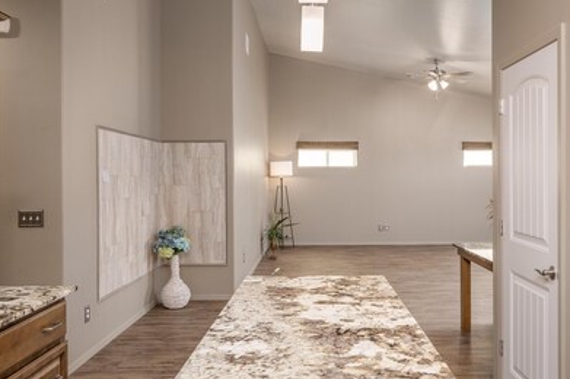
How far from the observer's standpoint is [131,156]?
4.97 meters

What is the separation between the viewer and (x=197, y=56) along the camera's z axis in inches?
230

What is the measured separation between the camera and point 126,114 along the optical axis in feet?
15.9

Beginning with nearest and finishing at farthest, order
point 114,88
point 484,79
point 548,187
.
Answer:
point 548,187 < point 114,88 < point 484,79

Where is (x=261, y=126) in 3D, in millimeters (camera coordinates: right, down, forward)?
(-386, -1091, 8993)

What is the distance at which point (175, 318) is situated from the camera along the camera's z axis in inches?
203

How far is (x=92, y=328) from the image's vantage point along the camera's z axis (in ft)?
13.6

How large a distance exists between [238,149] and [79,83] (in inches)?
99.4

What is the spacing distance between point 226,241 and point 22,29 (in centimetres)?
301

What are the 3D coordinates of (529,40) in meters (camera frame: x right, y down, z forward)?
(1.29, -0.79, 2.65)

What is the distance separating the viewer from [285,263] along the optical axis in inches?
330

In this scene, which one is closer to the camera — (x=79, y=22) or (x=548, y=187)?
(x=548, y=187)

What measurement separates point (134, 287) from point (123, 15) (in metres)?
2.53

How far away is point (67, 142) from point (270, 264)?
4994 millimetres

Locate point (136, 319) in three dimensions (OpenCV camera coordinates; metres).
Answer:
(-1.41, 1.25, 5.08)

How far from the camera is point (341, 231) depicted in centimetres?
1036

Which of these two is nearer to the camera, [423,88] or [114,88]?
[114,88]

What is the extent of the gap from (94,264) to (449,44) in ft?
18.2

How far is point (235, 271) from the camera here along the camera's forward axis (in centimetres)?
597

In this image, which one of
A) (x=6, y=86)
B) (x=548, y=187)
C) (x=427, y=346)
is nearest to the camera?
(x=427, y=346)

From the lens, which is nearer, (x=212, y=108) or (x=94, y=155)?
(x=94, y=155)

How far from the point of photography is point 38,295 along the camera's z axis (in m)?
2.27

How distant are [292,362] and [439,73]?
26.0ft
